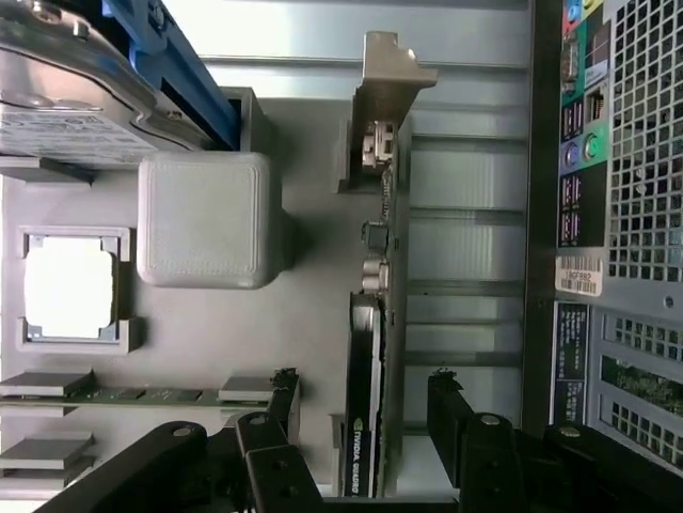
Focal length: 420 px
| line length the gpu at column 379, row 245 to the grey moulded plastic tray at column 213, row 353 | 0.122 m. |
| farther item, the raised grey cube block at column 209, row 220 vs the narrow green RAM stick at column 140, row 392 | The narrow green RAM stick. |
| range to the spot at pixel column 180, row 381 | 0.226 m. |
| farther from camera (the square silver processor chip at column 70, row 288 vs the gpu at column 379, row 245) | The square silver processor chip. |
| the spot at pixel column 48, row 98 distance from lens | 0.114 m. |
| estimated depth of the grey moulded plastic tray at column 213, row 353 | 0.226 m. |
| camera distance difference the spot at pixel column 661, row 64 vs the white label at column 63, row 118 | 0.021 m. |
